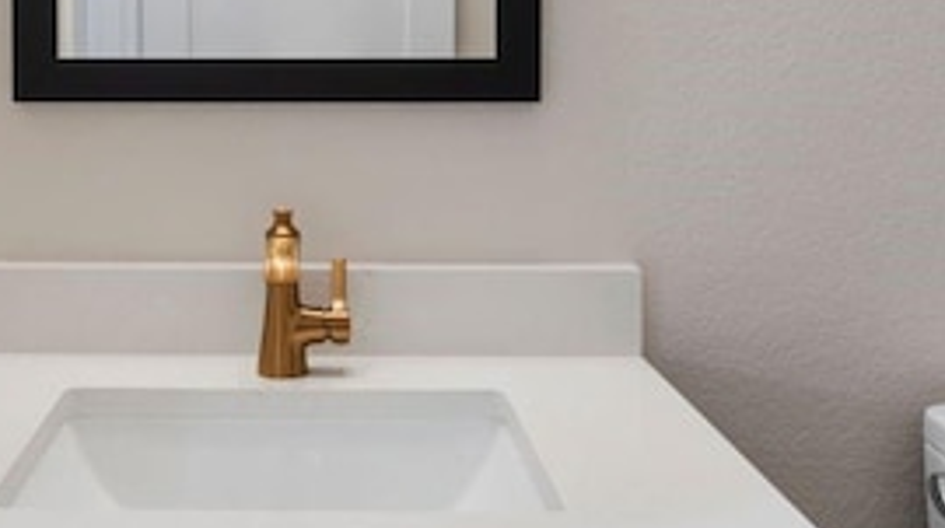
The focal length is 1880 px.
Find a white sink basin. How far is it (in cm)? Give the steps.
Position in the image: (278, 452)
Edge pixels: (19, 459), (530, 452)
Span in the image = sqrt((530 - 19)**2 + (459 - 452)**2) = 511 px
Physical span ~ 43.8 cm
Depth = focal length * physical span / span in the image = 1880 * 43.8 / 511 = 161.1 cm
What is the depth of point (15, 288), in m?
1.780
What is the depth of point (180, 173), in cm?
180.9
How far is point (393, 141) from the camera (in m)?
1.804
